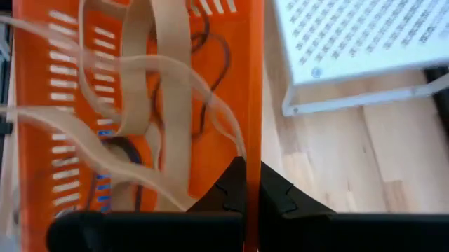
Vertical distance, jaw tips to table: 0.25 m.
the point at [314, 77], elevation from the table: 0.14 m.
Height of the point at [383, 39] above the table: 0.14 m.
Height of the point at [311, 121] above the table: 0.00 m.
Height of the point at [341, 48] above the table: 0.14 m.
